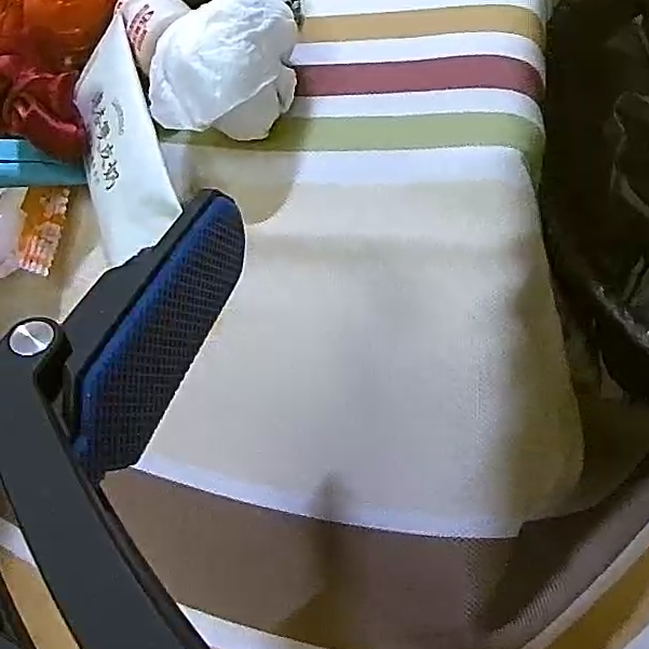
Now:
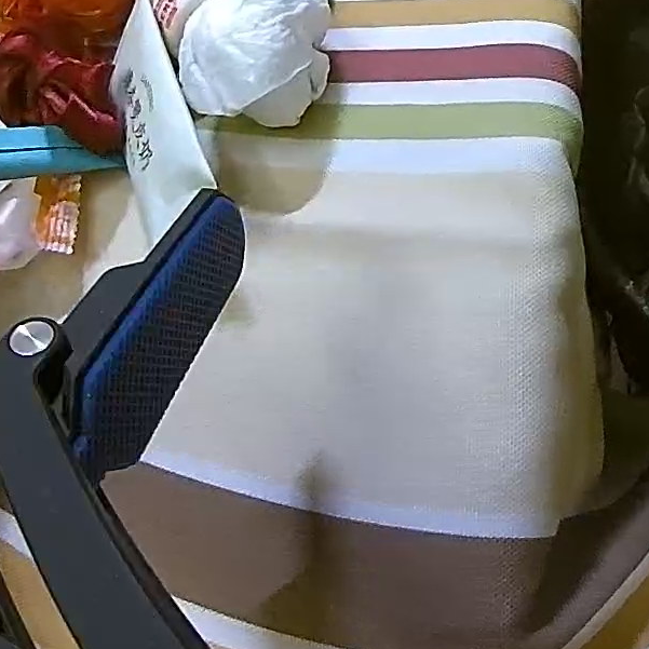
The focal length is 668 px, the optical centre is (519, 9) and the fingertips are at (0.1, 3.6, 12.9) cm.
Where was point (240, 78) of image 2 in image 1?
[207, 94]
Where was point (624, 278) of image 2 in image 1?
[596, 283]
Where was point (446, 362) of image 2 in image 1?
[409, 367]
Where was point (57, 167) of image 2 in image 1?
[31, 180]
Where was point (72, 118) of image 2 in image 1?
[36, 129]
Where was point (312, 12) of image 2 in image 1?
[277, 28]
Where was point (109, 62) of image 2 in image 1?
[74, 81]
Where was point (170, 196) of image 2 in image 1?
[133, 217]
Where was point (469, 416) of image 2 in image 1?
[430, 419]
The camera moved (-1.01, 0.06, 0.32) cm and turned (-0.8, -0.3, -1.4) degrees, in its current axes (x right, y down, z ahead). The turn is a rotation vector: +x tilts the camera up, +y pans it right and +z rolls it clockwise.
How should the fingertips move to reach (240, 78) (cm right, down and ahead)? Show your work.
Same point in image 1: (207, 94)
Lens distortion: too large to triangulate
Depth ≈ 15.3 cm
Right of the camera ≈ -6.8 cm
Down from the camera ≈ 1.7 cm
From the fingertips = (right, down, depth) − fingertips = (-6.8, 1.7, 15.3) − (0.1, 3.6, 12.9) = (-6.9, -1.9, 2.4) cm
Between the fingers? no
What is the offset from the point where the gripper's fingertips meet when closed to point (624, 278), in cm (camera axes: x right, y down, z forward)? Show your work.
Same point in image 1: (596, 283)
Lens distortion: too large to triangulate
Depth ≈ 19.8 cm
Right of the camera ≈ 3.4 cm
Down from the camera ≈ 8.5 cm
From the fingertips = (right, down, depth) − fingertips = (3.4, 8.5, 19.8) − (0.1, 3.6, 12.9) = (3.3, 4.9, 6.9) cm
Between the fingers? no
